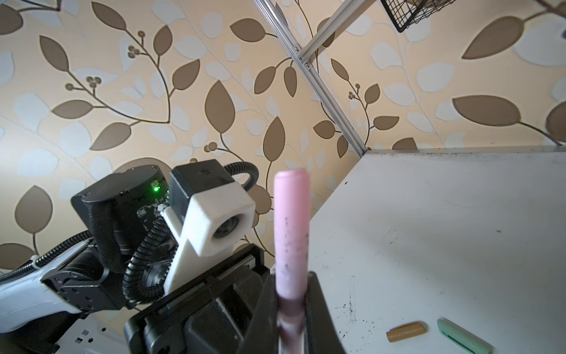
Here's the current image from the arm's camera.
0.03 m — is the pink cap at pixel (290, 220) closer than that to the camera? No.
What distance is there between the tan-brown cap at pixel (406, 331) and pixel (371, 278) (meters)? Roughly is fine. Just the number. 0.11
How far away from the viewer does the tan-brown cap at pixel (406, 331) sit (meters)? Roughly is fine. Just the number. 0.31
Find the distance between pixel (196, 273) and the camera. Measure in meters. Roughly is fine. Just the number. 0.14
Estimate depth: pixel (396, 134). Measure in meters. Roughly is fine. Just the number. 0.65
